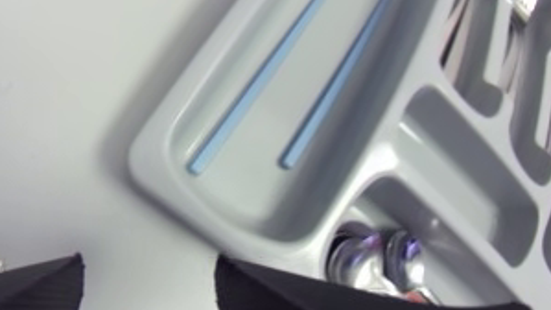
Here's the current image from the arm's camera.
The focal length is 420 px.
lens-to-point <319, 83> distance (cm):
22.7
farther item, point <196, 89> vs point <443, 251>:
point <443, 251>
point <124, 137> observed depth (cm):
18.7
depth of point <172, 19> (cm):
20.5
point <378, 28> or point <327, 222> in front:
point <327, 222>
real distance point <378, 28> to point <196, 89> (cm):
13.8
